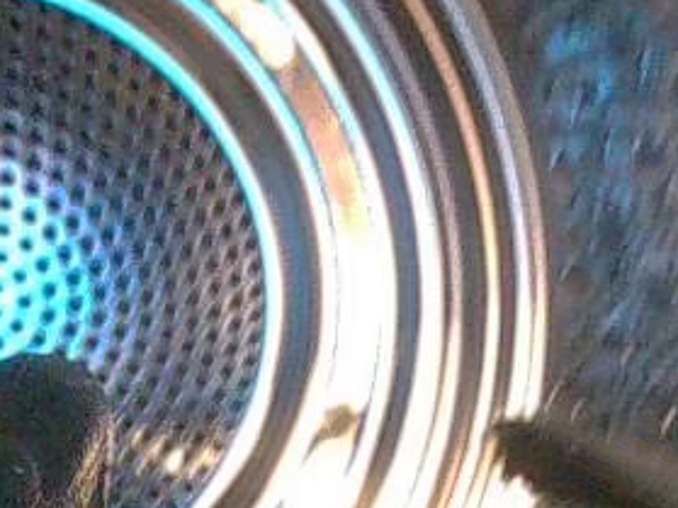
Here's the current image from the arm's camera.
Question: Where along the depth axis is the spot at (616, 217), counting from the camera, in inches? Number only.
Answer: 17

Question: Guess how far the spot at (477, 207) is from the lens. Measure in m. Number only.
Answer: 0.50

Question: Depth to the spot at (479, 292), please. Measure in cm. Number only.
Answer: 51

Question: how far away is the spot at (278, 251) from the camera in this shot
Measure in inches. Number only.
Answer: 20

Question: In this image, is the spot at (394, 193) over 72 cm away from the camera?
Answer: no

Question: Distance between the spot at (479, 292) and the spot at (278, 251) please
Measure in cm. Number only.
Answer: 11

